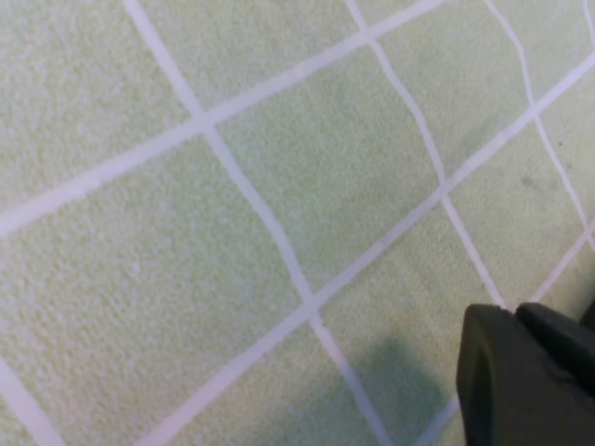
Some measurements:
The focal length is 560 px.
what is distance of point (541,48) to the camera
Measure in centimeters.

roughly 16.3 cm

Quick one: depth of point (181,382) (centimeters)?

roughly 9.2 cm

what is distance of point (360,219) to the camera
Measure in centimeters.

roughly 11.7 cm

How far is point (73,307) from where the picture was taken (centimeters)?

roughly 8.4 cm

